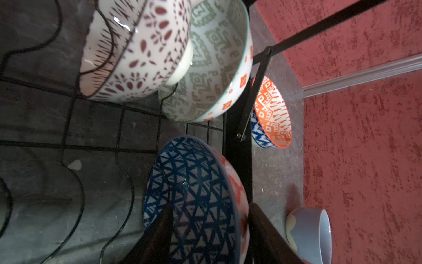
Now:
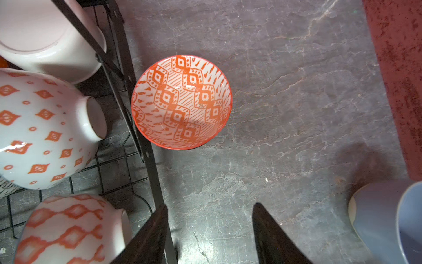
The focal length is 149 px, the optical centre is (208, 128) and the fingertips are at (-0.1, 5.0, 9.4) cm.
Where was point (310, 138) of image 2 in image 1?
[280, 171]
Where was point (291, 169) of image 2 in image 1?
[272, 187]
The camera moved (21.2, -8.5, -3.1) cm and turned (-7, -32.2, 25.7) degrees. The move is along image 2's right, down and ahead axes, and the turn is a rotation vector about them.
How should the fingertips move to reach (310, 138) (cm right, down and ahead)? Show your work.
Same point in image 1: (280, 171)
Lens distortion: small
With the camera's turn undone = (280, 171) rotated by (7, 32.2, -25.7) degrees = (460, 88)
Parallax in x = 460 - 310 = 150 px
Pixels from centre = 460 - 208 = 252 px
Depth = (focal length * move right - pixels from centre * move ahead) / parallax = (149 * 21.2 - 252 * (-3.1)) / 150 = (3158.8 - (-781.2)) / 150 = 3940 / 150 = 26.3 cm
Right of the camera = (x - centre x) * depth / focal length = (310 - 208) * 26.3 / 149 = 18.0 cm
Down from the camera = (y - centre y) * depth / focal length = (138 - 128) * 26.3 / 149 = 1.8 cm
From the fingertips = (right, down, depth) - fingertips = (18.0, 1.8, 26.3) - (-0.1, 5.0, 9.4) = (18.1, -3.2, 16.9) cm
Is that point where the fingertips would close? no
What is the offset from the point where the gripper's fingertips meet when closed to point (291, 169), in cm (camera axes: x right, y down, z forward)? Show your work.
Same point in image 1: (272, 187)
Lens distortion: small
With the camera's turn undone = (272, 187) rotated by (7, 32.2, -25.7) degrees = (450, 118)
Parallax in x = 450 - 291 = 159 px
Pixels from centre = 450 - 208 = 242 px
Depth = (focal length * move right - pixels from centre * move ahead) / parallax = (149 * 21.2 - 242 * (-3.1)) / 159 = (3158.8 - (-750.2)) / 159 = 3909 / 159 = 24.6 cm
Right of the camera ≈ 13.8 cm
Down from the camera ≈ 6.4 cm
From the fingertips = (right, down, depth) - fingertips = (13.8, 6.4, 24.6) - (-0.1, 5.0, 9.4) = (13.9, 1.4, 15.2) cm
Is that point where the fingertips would close? no
